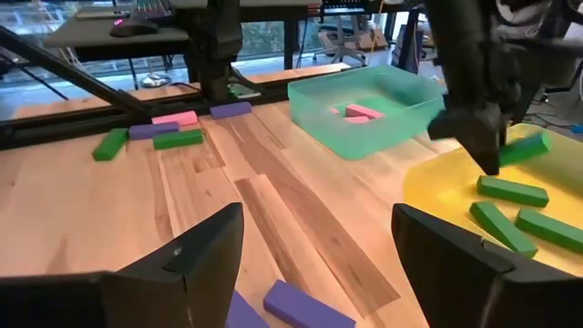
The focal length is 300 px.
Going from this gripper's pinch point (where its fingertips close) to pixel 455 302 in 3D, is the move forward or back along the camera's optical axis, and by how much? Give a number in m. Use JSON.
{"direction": "back", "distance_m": 0.036}

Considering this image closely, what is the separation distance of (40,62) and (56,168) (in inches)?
6.02

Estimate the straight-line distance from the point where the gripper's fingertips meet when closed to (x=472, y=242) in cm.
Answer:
4.7

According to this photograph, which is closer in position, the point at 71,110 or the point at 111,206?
the point at 111,206

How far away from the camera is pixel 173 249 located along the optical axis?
0.070 m

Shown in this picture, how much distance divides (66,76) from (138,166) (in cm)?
18.0

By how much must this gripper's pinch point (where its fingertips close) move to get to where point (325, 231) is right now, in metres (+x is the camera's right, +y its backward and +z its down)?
(0.020, -0.225, 0.055)

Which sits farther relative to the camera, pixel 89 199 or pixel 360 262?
pixel 89 199

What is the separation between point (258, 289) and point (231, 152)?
24.1cm

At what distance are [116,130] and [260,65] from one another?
2.958 meters

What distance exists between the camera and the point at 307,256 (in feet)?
1.002

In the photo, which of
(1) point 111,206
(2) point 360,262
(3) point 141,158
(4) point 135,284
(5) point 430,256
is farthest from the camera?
(3) point 141,158

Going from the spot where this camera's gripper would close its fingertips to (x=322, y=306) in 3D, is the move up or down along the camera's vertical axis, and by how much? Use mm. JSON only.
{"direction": "down", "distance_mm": 97}

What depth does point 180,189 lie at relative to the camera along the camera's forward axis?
38.9 cm

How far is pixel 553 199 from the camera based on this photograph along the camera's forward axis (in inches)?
15.12

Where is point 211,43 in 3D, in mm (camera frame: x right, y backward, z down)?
(-141, -482, -200)

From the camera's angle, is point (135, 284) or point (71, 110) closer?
point (135, 284)

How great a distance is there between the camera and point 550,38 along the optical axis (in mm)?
275

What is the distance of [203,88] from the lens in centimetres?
55.8

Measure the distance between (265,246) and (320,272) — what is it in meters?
0.064

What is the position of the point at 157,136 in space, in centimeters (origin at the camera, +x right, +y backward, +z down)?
(-22.7, -47.7, -4.8)

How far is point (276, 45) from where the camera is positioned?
3.406 meters

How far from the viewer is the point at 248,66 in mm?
3215

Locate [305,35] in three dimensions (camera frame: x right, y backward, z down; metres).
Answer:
(0.083, -3.550, -1.555)

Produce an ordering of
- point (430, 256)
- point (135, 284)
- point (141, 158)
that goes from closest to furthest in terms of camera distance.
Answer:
point (135, 284), point (430, 256), point (141, 158)

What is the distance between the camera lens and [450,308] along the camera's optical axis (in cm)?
7.6

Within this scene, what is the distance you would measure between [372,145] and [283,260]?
0.237m
